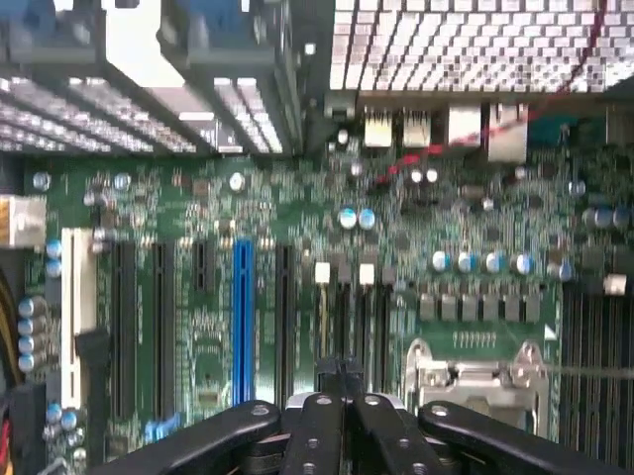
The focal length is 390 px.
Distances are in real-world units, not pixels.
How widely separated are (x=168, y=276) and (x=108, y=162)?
66 mm

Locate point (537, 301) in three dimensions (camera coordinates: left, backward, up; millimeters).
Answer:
(-109, -191, -29)

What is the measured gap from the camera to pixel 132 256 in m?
0.195

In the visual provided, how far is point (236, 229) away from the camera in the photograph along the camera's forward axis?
197 mm

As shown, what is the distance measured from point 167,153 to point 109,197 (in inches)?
1.53

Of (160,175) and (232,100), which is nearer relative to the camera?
(232,100)

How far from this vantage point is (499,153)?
0.166 m

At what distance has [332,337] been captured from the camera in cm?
19.5

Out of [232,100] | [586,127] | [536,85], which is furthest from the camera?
[586,127]

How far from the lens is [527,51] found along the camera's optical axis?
4.88 inches

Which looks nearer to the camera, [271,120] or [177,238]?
[271,120]

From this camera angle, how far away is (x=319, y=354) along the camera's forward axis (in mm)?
196

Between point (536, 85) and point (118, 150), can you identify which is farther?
point (118, 150)

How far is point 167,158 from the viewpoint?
19.7cm

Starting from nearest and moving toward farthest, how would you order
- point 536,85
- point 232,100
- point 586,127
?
1. point 232,100
2. point 536,85
3. point 586,127

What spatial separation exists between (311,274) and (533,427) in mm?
136

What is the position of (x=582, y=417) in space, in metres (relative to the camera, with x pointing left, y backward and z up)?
(-0.135, -0.194, -0.088)

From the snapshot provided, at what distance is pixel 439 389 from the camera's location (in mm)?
193

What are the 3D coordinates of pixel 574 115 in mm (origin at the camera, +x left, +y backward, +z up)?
(-119, -178, 59)

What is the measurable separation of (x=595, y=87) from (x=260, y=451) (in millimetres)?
177

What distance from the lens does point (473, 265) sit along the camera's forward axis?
7.62 inches

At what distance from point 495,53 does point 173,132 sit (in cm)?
11.9

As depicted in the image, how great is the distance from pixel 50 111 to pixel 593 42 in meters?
0.163
